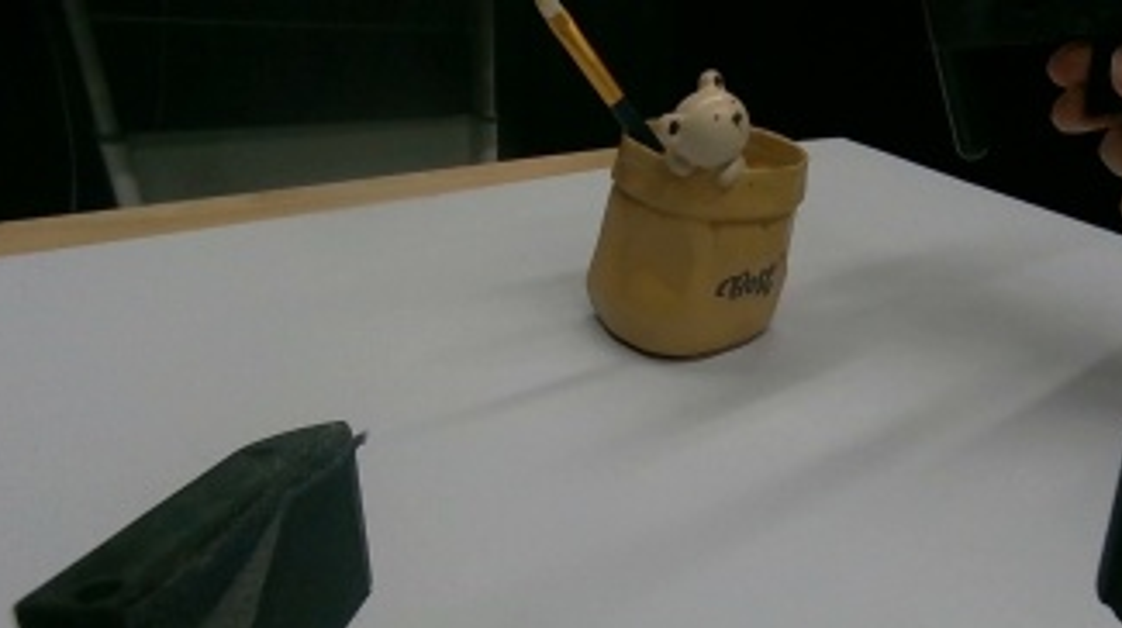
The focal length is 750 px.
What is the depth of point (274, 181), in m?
1.504
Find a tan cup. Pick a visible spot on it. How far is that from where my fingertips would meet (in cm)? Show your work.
Where the fingertips would meet: pixel (721, 464), depth ≈ 11.4 cm
Tan cup: pixel (688, 267), depth ≈ 28.2 cm
Ahead = object depth - fingertip depth = 28.2 - 11.4 = 16.8 cm
Right of the fingertips ≈ 0.2 cm
Down from the fingertips ≈ -6.3 cm
Total distance = √(ahead² + right² + down²) = √(16.8² + 0.2² + (-6.3)²) = 17.9 cm
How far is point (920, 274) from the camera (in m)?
0.417
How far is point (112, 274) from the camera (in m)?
0.311
